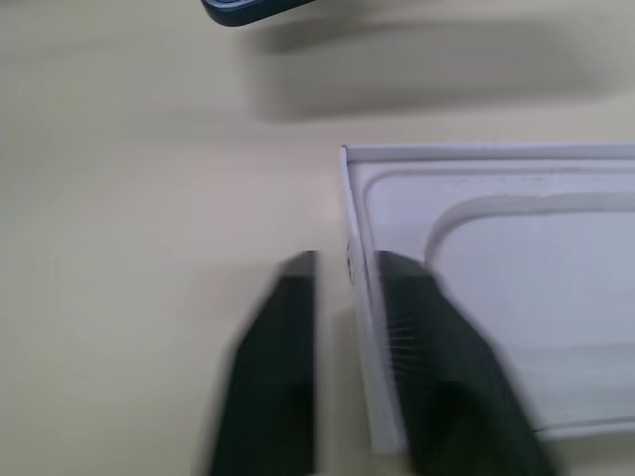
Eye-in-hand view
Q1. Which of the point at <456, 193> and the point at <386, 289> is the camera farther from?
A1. The point at <456, 193>.

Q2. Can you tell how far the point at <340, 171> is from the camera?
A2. 129 mm.

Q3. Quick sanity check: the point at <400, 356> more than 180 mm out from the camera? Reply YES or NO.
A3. NO.

